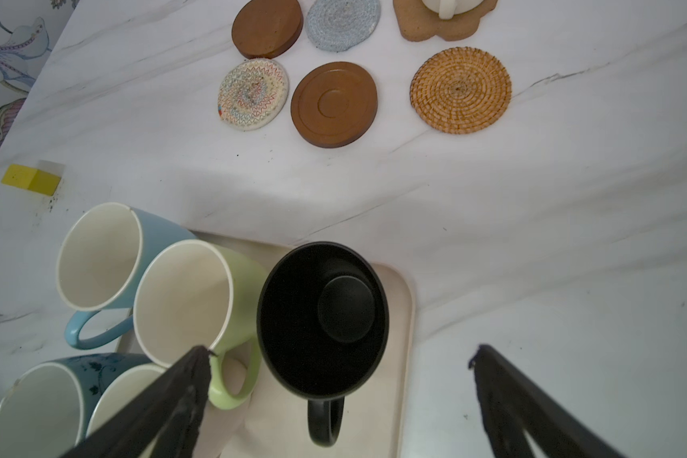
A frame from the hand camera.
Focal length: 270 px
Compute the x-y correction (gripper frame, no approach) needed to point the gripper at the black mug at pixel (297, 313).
38 mm left and 87 mm down.
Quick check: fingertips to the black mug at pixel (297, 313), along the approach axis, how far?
106 mm.
